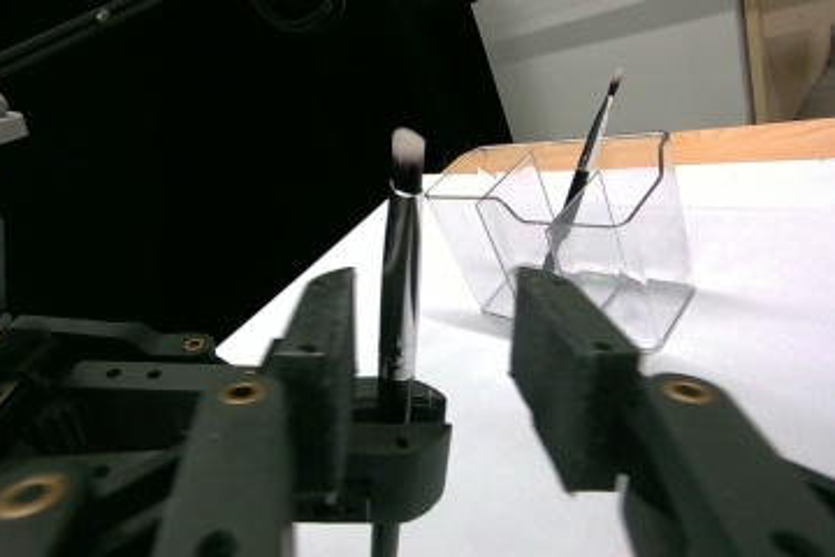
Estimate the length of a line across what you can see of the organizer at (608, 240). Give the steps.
Real size: about 13.0 cm
Edges: (458, 258), (685, 239)
Size in pixels = sqrt((685 - 458)^2 + (258 - 239)^2) = 228 px
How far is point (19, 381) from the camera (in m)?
0.11
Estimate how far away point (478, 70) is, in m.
1.53
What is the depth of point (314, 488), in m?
0.08
